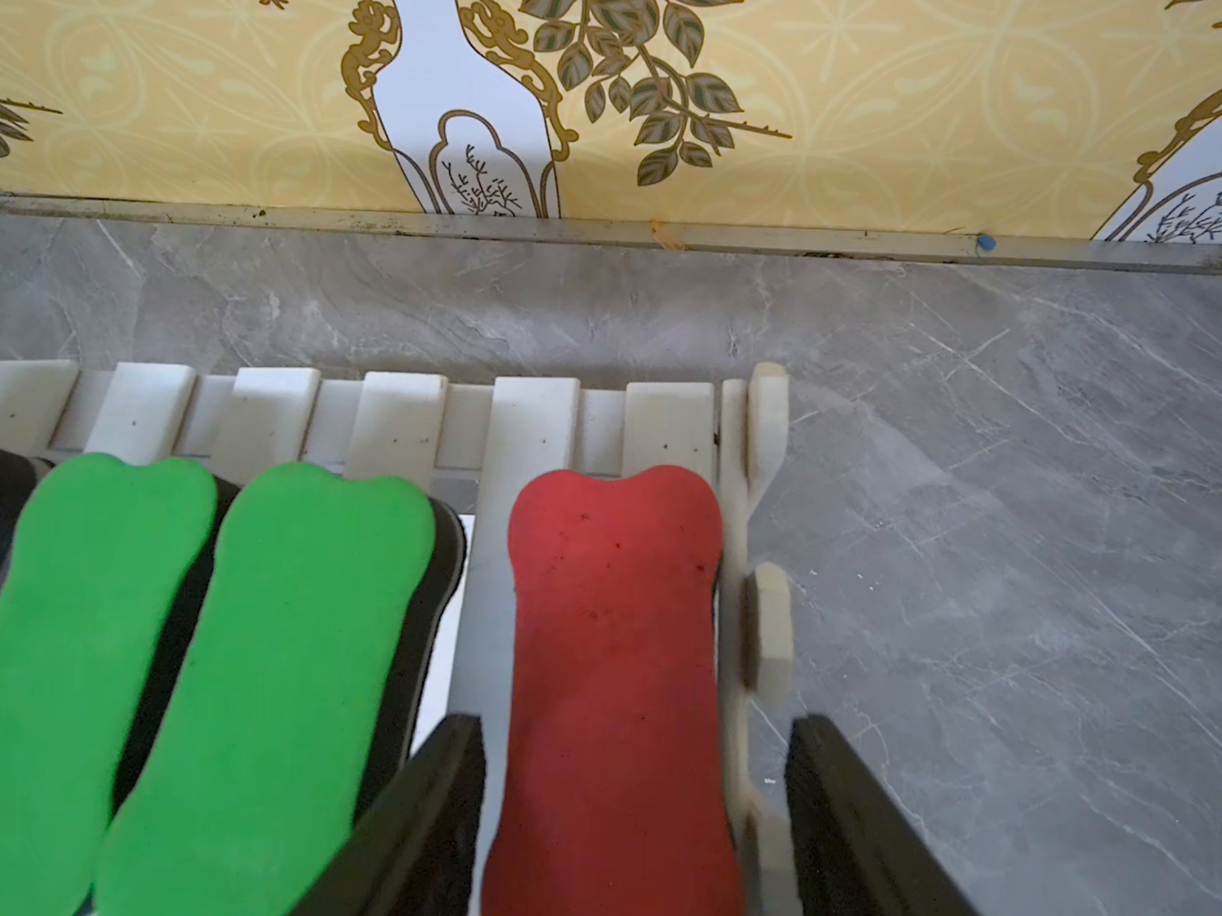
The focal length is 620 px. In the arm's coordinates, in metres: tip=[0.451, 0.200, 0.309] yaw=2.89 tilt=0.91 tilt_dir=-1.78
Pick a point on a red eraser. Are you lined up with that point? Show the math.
Red eraser: pixel (614, 652)
Where the gripper would land, going straight down: (625, 748)
Gap right in the image ≈ -0.001 m
Gap up in the image ≈ 0.012 m
Image right, in the arm's axes = (cos(yaw), sin(yaw)) = (cos(2.89), sin(2.89)) = (-0.969, 0.249)
Image up, in the arm's axes = (-sin(yaw), cos(yaw)) = (-0.249, -0.969)
Move = gap right × image right + gap up × image up = -0.001 × (-0.969, 0.249) + 0.012 × (-0.249, -0.969) = (-0.002, -0.012) m
New position = tip + move = (0.451, 0.200) + (-0.002, -0.012) = (0.449, 0.188) m
Length of the move = √((-0.002)² + (-0.012)²) = 0.012 m
Lined up (within 0.02 m)? 0.012 < 0.02, so yes
